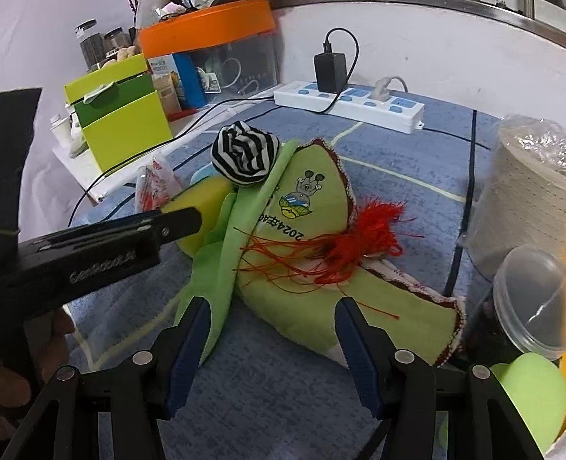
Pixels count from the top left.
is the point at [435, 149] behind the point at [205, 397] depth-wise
Yes.

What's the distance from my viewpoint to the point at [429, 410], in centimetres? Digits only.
5

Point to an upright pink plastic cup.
Not in this picture.

